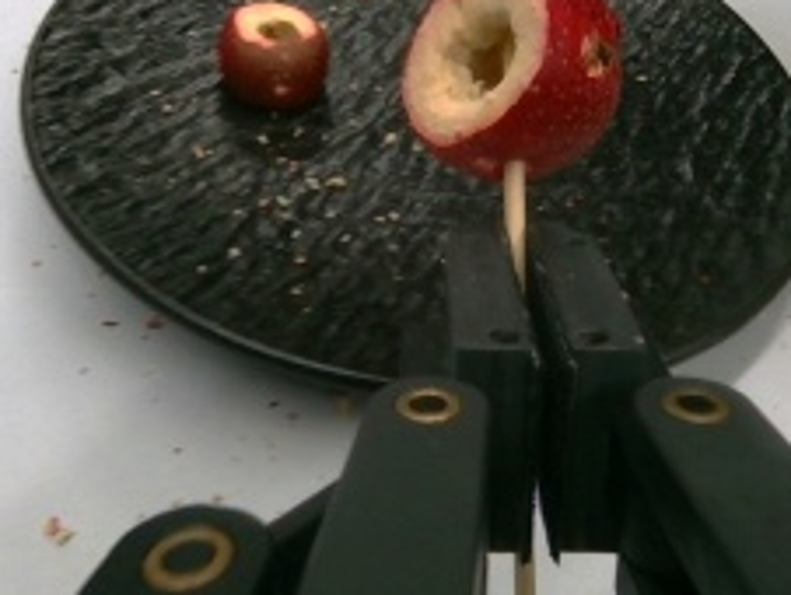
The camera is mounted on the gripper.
I'd like to know the width of the smaller red fruit seen at column 274, row 50. [millimetres]

28 mm.

Which is closer to where the photo was taken from, the cored red fruit seen at column 516, row 68 or the plate?

The cored red fruit.

What's the camera's distance to the smaller red fruit seen at column 274, row 50? [millimetres]

194 mm.

